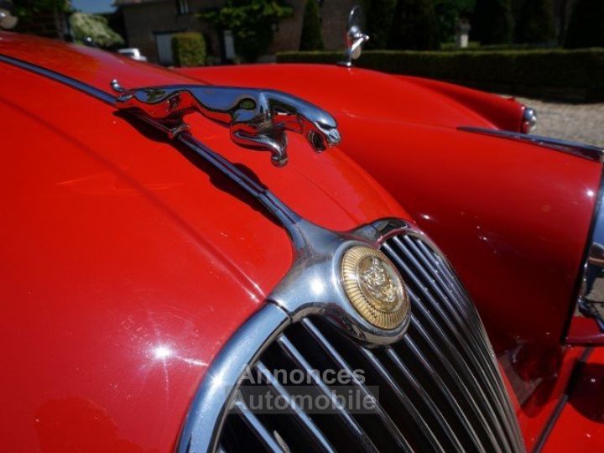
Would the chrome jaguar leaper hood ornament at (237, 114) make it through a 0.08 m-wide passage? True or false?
true
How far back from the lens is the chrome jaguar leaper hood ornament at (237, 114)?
The range from the camera to the chrome jaguar leaper hood ornament at (237, 114) is 0.561 m.
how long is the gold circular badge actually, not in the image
At its longest, the gold circular badge measures roughly 0.061 m.
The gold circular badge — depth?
The scene depth at the gold circular badge is 0.540 m.
